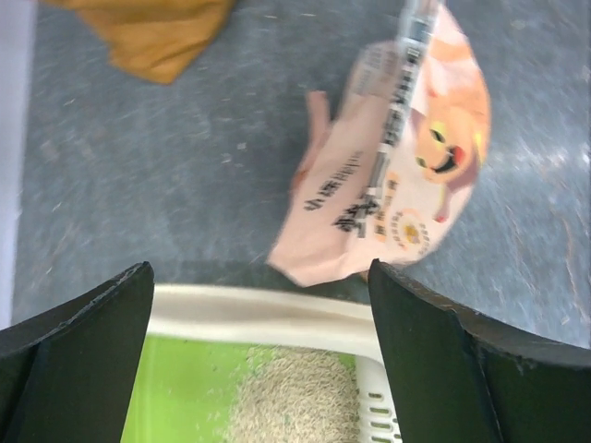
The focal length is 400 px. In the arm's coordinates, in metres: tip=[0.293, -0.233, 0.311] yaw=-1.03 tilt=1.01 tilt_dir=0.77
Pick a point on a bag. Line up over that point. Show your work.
Bag: at (326, 249)
Where the gripper would land: (324, 266)
Offset right in the picture ≈ 0.000 m
Offset up in the picture ≈ 0.010 m
Picture right, in the arm's axes = (cos(yaw), sin(yaw)) = (cos(-1.03), sin(-1.03)) = (0.515, -0.857)
Picture up, in the arm's axes = (-sin(yaw), cos(yaw)) = (0.857, 0.515)
Move = offset right × picture right + offset up × picture up = 0.000 × (0.515, -0.857) + 0.010 × (0.857, 0.515) = (0.009, 0.005) m
Target = tip + move = (0.293, -0.233) + (0.009, 0.005) = (0.302, -0.228) m
Length of the move = √(0.009² + 0.005²) = 0.010 m
Lined up before the move (within 0.02 m)? 0.010 < 0.02, so yes
